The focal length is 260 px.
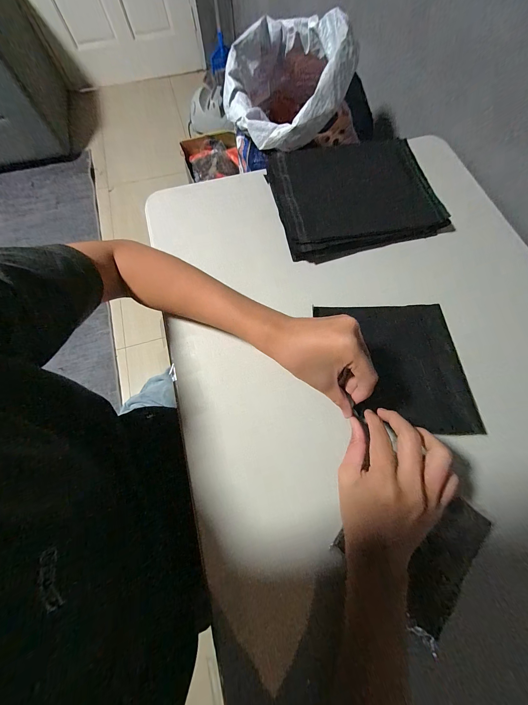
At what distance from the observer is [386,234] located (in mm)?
388

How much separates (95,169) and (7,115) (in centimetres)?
37.8

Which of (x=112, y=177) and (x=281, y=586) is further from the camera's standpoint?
(x=112, y=177)

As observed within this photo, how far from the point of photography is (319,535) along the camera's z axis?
293 mm

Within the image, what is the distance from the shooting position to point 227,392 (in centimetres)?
34.4

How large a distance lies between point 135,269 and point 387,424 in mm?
345

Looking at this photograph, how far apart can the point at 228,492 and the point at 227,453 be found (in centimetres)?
4.0

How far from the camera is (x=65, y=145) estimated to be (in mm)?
1420

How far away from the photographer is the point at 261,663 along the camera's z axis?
263 millimetres

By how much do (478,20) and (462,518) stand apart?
2.930 ft

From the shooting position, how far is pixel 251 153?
506 mm

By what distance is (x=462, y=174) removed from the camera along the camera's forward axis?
428mm

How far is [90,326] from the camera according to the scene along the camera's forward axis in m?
1.157

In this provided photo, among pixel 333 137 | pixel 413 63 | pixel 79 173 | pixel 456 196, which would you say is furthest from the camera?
pixel 79 173

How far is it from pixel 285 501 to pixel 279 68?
816mm

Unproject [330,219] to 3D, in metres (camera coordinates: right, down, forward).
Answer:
(0.105, -0.211, 0.389)

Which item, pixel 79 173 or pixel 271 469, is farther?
pixel 79 173

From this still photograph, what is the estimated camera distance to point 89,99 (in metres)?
1.541

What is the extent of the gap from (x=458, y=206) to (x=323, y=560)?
22.22 inches

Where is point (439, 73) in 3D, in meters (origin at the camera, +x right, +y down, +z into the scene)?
(0.414, -0.662, 0.551)

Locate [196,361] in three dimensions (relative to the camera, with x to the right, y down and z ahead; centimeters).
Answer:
(-9.0, 0.9, 35.2)

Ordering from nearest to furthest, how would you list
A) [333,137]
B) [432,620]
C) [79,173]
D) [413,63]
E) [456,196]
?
[432,620]
[456,196]
[333,137]
[413,63]
[79,173]

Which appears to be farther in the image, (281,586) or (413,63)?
(413,63)
